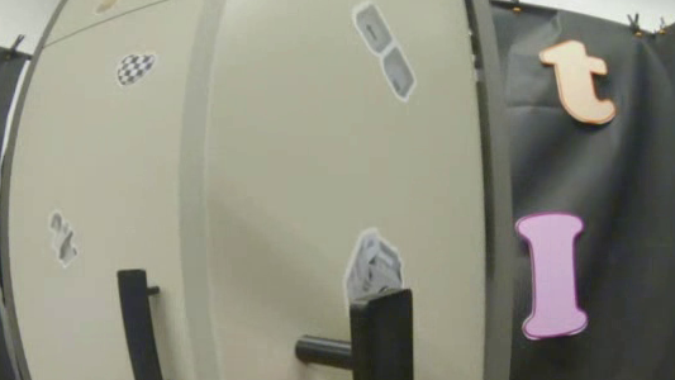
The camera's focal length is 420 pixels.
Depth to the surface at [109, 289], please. About 0.335 m
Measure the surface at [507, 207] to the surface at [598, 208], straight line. About 0.737 m
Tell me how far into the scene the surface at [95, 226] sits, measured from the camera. About 0.346 m
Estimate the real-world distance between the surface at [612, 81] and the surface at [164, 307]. About 1.204 m
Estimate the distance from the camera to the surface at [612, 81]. About 0.936 m
